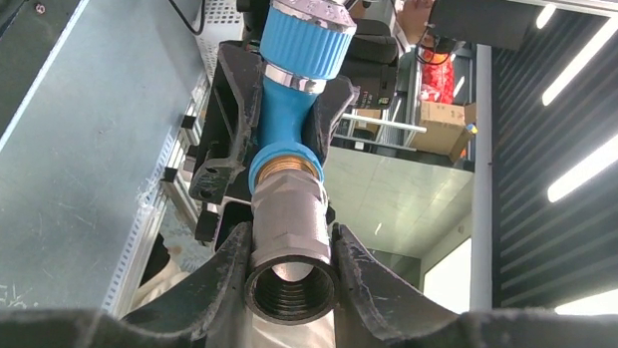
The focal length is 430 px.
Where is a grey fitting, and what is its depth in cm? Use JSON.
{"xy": [292, 281], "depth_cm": 12.9}
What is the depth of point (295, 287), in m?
0.13
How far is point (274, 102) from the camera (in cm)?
18.9
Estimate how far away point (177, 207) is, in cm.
93.3
